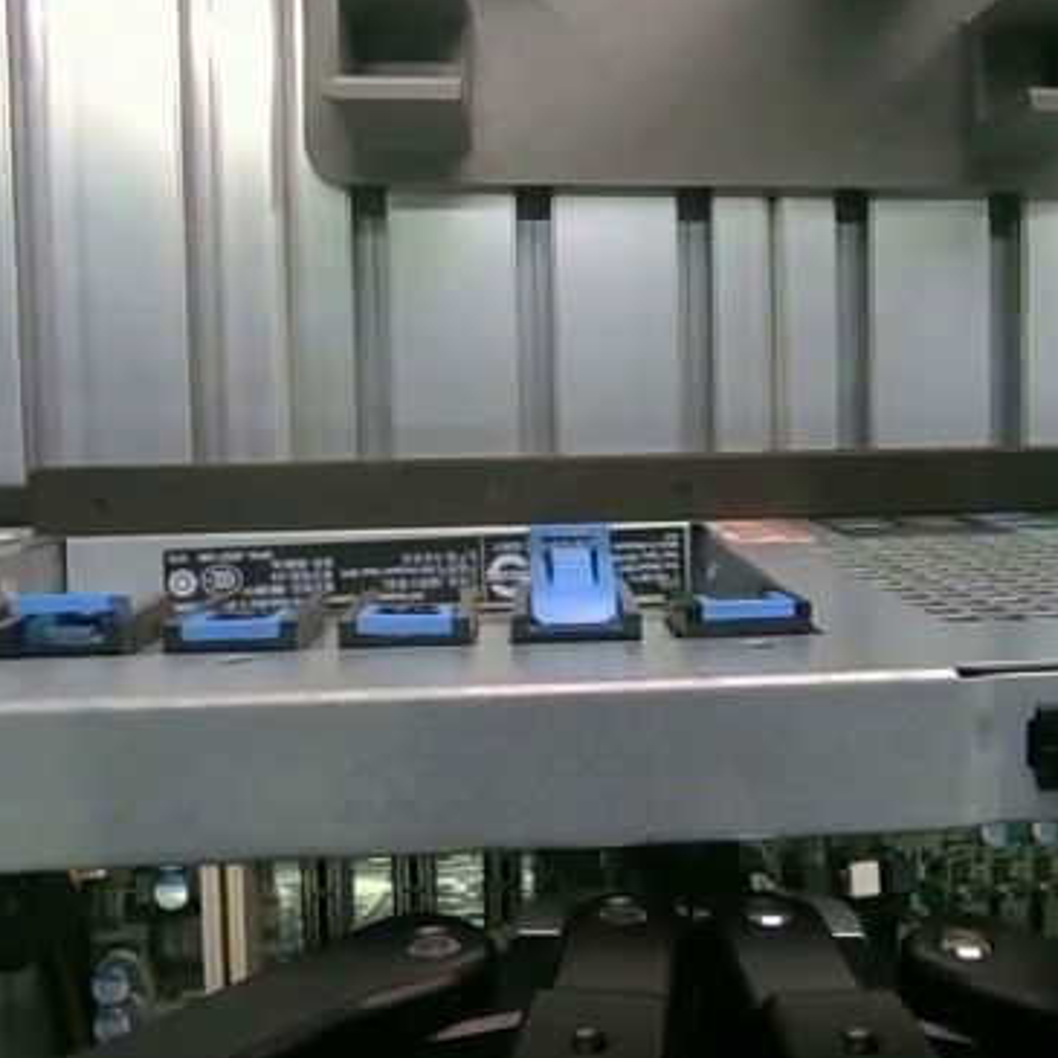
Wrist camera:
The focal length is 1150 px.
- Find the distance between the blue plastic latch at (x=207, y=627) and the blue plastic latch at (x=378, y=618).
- 0.020 m
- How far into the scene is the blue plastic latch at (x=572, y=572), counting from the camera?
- 0.150 m
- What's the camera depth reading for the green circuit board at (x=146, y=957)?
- 0.258 m
